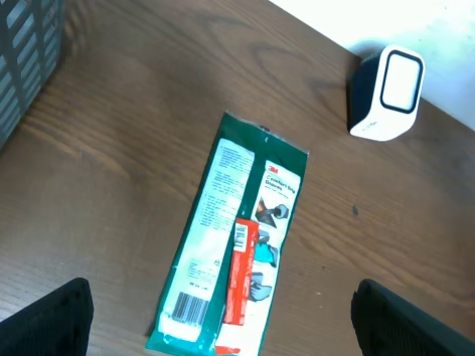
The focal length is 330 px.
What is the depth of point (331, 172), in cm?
49.2
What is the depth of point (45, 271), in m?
0.333
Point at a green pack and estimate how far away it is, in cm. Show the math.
Pixel: (254, 171)
Opposite edges: (184, 229), (279, 259)
Apparent span = sqrt((279 - 184)^2 + (259 - 229)^2) = 100 px
Actual span ≈ 12.8 cm
Distance from the camera = focal length * actual span / apparent span = 330 * 12.8 / 100 = 42.2 cm
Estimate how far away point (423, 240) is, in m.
0.535
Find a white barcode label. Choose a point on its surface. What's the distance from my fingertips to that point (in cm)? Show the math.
Where the fingertips would meet: at (216, 297), depth ≈ 9.5 cm
White barcode label: at (191, 306), depth ≈ 36.7 cm
Ahead = object depth - fingertip depth = 36.7 - 9.5 = 27.2 cm
Right of the fingertips ≈ -3.1 cm
Down from the fingertips ≈ 10.7 cm
Distance = sqrt(ahead^2 + right^2 + down^2) = sqrt(27.2^2 + (-3.1)^2 + 10.7^2) = 29.4 cm
